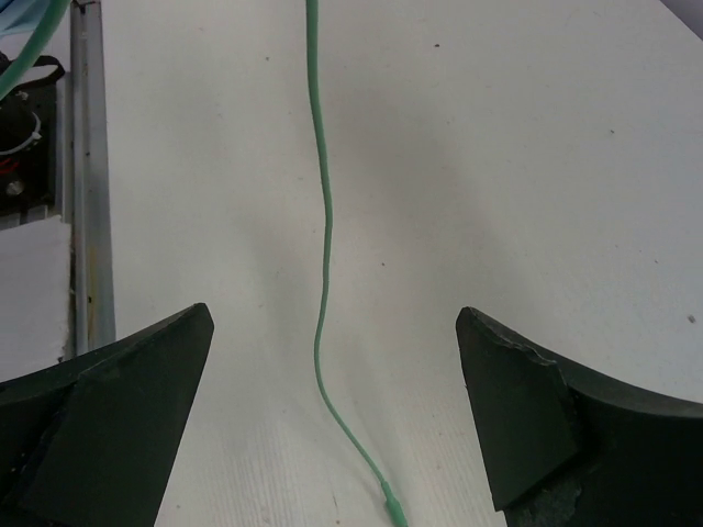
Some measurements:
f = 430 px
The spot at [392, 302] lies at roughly 38.0 centimeters from the camera.
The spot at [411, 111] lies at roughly 48.1 centimeters from the camera.
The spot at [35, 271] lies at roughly 42.3 centimeters from the camera.
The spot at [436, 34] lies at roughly 53.7 centimeters from the camera.
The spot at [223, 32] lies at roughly 57.2 centimeters from the camera.
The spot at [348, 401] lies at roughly 34.6 centimeters from the camera.
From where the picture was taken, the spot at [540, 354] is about 10.1 centimeters away.
